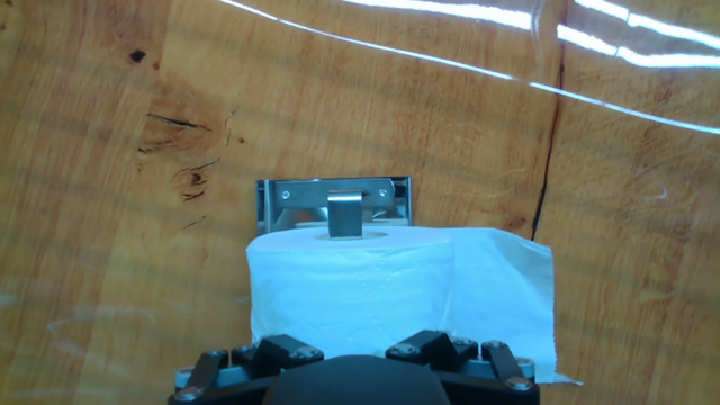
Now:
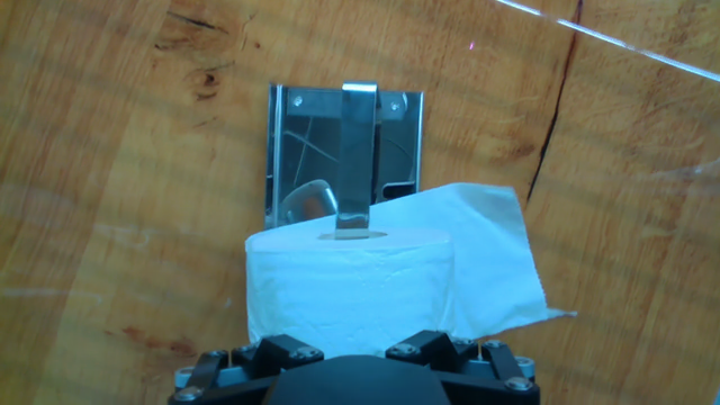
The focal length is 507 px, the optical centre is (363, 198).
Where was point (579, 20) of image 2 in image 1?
[562, 87]
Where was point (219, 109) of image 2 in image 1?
[208, 207]
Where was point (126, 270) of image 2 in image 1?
[127, 376]
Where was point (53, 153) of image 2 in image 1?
[45, 265]
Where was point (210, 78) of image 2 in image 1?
[197, 177]
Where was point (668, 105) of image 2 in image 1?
[658, 165]
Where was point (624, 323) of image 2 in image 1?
[630, 388]
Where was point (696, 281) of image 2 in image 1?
[699, 340]
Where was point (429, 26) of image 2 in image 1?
[411, 107]
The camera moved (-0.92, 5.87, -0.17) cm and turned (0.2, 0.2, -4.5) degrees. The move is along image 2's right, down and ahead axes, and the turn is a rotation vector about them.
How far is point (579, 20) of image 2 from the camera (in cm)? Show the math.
In image 1: (562, 87)
Lens distortion: small
Without the rotation = (562, 87) rotated by (-0.2, -0.2, 4.5) degrees = (568, 105)
Disparity in y = 105 - 20 = 85 px
Pixels from centre = 105 - 198 = -93 px
Depth = (focal length · move down - pixels from centre · move ahead) / disparity = (507 · 5.87 - (-93) · (-0.17)) / 85 = (2976.09 - 15.81) / 85 = 2960.28 / 85 = 34.8 cm
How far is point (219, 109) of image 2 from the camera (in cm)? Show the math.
In image 1: (208, 207)
Lens distortion: small
Without the rotation = (208, 207) rotated by (-0.2, -0.2, 4.5) degrees = (206, 197)
Disparity in y = 197 - 109 = 88 px
Pixels from centre = 197 - 198 = -1 px
Depth = (focal length · move down - pixels from centre · move ahead) / disparity = (507 · 5.87 - (-1) · (-0.17)) / 88 = (2976.09 - 0.17) / 88 = 2975.92 / 88 = 33.8 cm
